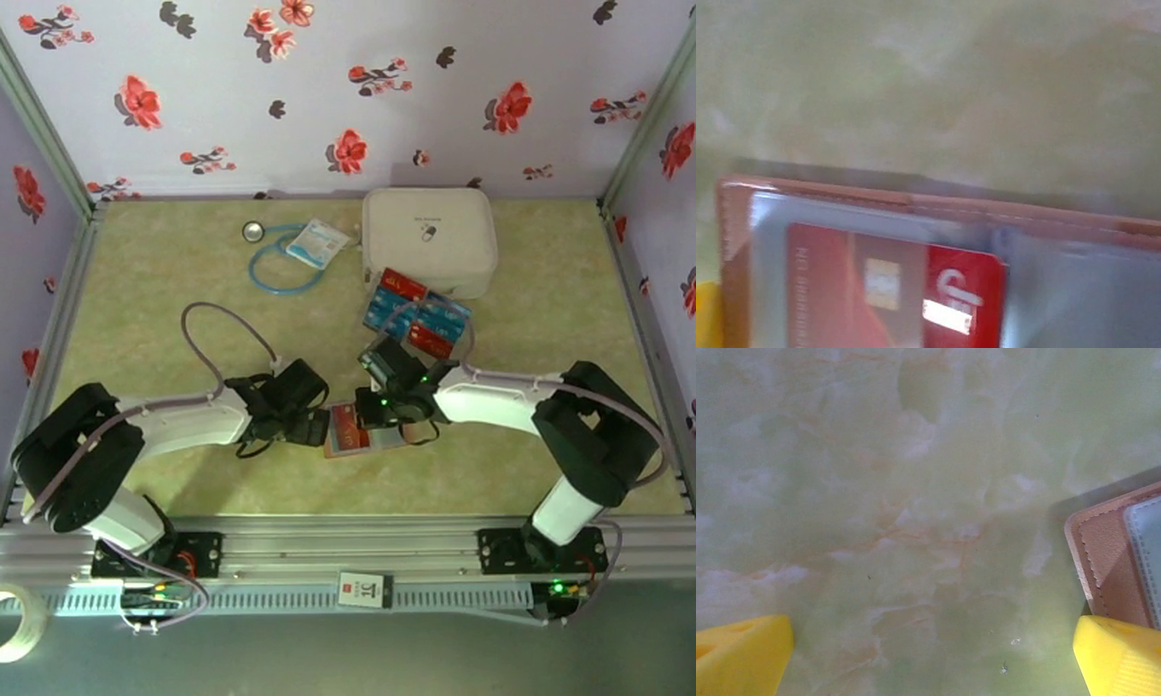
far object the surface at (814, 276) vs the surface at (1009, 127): the surface at (814, 276)
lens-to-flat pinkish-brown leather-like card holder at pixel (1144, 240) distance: 3.4 inches
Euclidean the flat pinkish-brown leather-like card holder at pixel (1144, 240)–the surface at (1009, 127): 1.4 inches
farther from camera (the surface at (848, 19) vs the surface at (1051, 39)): the surface at (848, 19)
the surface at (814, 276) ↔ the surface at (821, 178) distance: 1.0 inches
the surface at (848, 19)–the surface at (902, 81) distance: 0.8 inches
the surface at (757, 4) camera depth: 5.0 inches
